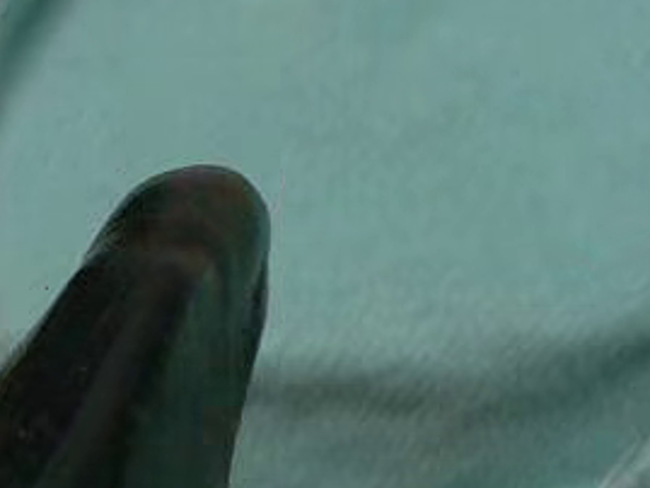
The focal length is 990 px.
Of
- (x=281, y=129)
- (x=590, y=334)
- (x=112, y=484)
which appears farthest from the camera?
(x=281, y=129)

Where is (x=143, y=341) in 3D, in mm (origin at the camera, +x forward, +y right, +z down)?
(72, -13, 7)

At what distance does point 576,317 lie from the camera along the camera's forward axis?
0.648 feet

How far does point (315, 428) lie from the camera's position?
0.657 ft

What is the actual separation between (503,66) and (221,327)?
164 mm

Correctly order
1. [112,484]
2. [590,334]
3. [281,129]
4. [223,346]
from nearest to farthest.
[112,484] < [223,346] < [590,334] < [281,129]

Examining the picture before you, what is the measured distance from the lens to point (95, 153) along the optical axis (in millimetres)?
220

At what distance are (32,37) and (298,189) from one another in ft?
0.250

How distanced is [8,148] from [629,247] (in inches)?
5.35

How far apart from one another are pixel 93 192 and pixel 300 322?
54 mm

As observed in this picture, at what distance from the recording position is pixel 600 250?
20.5 centimetres

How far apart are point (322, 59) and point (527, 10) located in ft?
0.184

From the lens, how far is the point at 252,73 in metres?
0.232

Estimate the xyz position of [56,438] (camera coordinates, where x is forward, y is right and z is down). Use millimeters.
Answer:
(65, -17, 12)

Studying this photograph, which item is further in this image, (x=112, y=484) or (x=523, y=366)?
(x=523, y=366)

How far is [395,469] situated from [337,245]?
48 mm

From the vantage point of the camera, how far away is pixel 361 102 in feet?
0.745

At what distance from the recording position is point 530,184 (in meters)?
0.214

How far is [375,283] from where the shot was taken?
0.203 metres

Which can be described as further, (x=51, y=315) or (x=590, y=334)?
(x=590, y=334)

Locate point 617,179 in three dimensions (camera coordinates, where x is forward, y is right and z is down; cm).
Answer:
(21.5, 6.6, -1.4)

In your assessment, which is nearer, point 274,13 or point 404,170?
point 404,170

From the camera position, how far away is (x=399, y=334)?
0.648 feet
